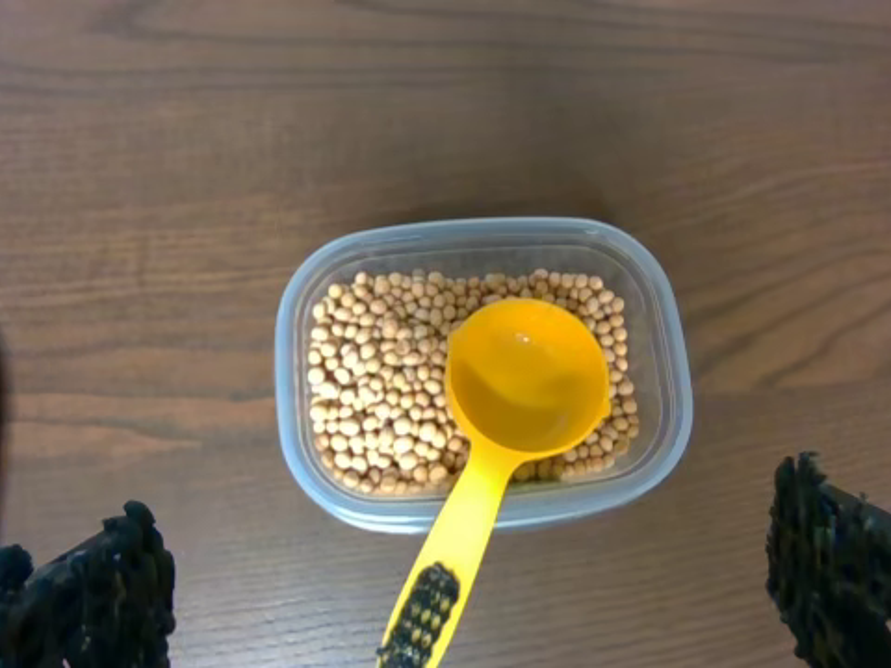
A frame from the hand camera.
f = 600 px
the bright yellow scoop at (528, 379) lateral side relative to the gripper: right
forward distance from fingertips along the tool axis to the bright yellow scoop at (528, 379): 14.6 centimetres
